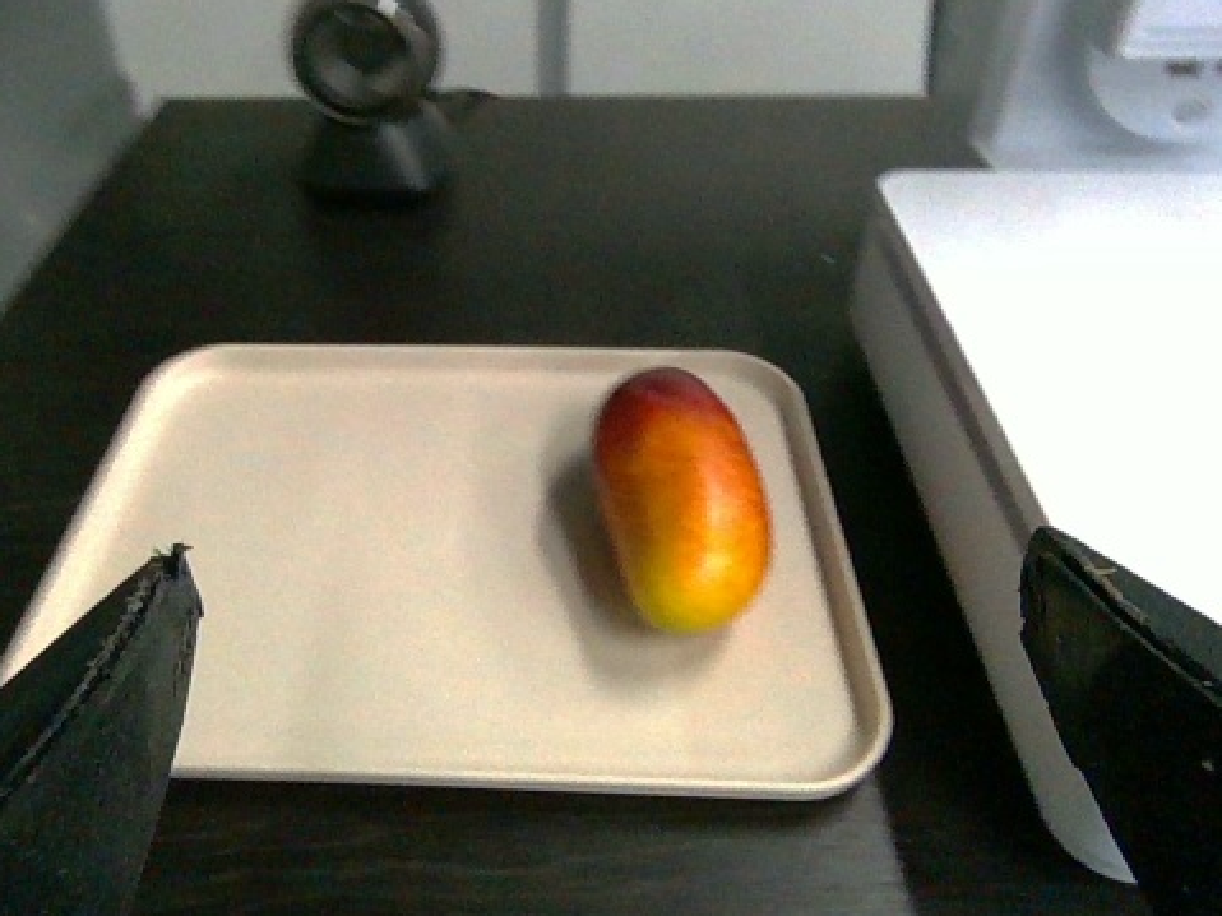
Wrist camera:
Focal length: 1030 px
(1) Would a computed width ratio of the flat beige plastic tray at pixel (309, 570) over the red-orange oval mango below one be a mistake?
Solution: Yes
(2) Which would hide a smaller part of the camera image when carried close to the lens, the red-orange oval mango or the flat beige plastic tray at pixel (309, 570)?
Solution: The red-orange oval mango
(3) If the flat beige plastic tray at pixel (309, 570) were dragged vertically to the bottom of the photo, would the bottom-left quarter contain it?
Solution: Yes
